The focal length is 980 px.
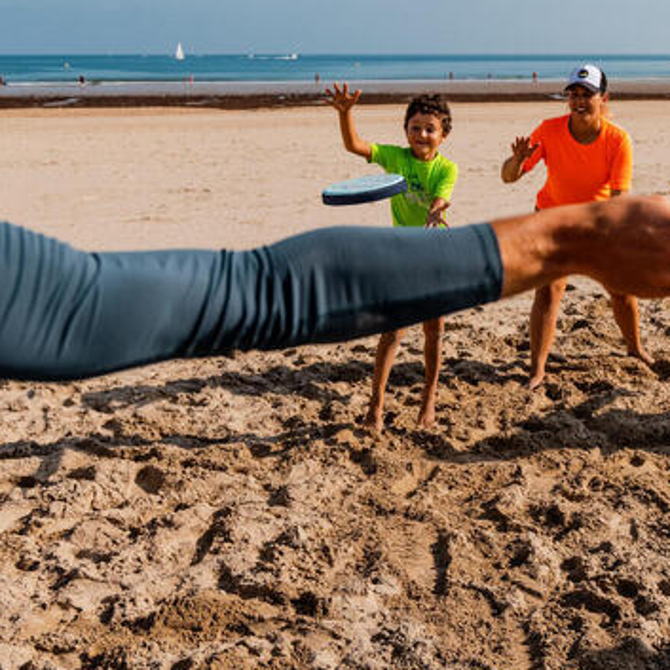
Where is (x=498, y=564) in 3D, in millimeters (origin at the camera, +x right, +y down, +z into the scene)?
(634, 879, 3869)

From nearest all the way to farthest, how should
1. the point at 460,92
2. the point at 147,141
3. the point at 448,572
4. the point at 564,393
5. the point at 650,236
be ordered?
the point at 650,236 < the point at 448,572 < the point at 564,393 < the point at 147,141 < the point at 460,92

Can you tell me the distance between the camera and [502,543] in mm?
4006

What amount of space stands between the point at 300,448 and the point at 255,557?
1050mm

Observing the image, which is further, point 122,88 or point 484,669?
point 122,88

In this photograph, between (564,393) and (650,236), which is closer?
(650,236)

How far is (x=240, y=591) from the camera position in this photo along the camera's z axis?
379 centimetres

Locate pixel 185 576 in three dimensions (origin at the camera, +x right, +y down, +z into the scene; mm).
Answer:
(-550, 892, 3902)

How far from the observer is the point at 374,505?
4389 mm

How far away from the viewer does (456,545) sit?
401 centimetres

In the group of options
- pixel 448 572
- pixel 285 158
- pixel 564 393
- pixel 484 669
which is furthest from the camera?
pixel 285 158

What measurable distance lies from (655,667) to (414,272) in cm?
221

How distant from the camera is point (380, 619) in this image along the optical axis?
3551mm

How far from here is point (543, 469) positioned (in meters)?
4.62

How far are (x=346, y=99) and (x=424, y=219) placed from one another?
802mm

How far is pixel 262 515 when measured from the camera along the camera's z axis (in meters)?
4.34

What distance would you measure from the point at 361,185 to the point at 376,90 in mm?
28142

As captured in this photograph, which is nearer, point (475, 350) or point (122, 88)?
point (475, 350)

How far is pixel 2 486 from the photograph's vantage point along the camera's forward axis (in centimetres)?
477

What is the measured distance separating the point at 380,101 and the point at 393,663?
25.7 metres

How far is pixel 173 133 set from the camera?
754 inches

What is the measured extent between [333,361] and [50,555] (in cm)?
244

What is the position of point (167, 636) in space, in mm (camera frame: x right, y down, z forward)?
(-553, 1010, 3552)
